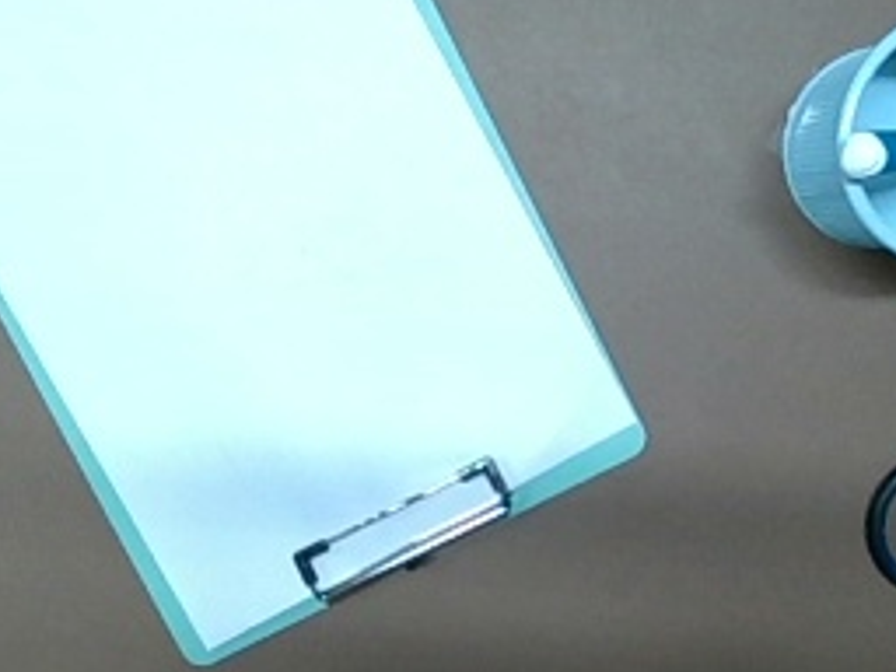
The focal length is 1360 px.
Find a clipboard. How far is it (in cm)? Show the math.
Pixel: (197, 127)
Edge pixels: (19, 346), (485, 105)
Apparent size = √((485 - 19)² + (346 - 105)²) = 525 px
True size ≈ 22.1 cm
Distance = focal length × true size / apparent size = 1360 × 22.1 / 525 = 57.2 cm
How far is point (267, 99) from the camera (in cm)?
55.8
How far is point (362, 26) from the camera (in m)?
0.553
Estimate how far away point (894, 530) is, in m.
0.574
